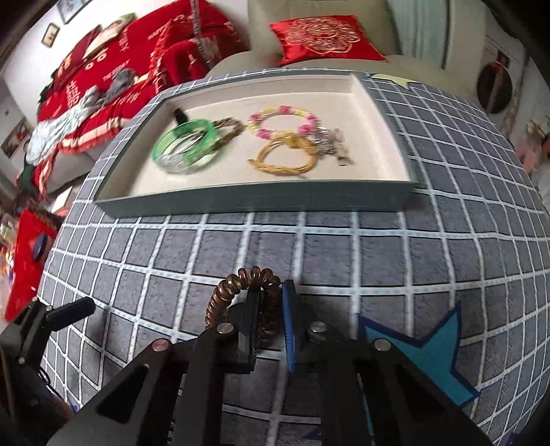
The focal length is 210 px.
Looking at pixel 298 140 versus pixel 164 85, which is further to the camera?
pixel 164 85

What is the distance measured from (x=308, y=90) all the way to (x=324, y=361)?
11.92 inches

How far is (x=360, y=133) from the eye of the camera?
7.35 inches

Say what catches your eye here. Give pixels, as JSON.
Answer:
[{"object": "brown coil bracelet", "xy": [241, 295]}, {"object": "braided band", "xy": [229, 130]}]

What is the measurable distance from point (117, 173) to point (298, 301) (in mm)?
238

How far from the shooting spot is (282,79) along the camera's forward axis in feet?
0.751

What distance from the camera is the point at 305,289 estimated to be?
0.128m

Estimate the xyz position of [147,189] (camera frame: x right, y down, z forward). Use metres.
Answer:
(-0.131, -0.049, 0.197)

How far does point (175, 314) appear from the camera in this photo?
133mm

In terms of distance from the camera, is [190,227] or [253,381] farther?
[190,227]

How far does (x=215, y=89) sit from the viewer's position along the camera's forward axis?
247mm

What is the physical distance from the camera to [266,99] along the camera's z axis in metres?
0.244

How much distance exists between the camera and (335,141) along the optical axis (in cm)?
18.2

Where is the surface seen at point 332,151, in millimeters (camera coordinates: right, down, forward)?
(57, -75, 175)

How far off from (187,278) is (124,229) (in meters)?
0.104

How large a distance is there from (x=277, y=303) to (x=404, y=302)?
0.272 feet

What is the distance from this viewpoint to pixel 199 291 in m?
0.139

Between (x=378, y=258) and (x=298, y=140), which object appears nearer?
(x=378, y=258)
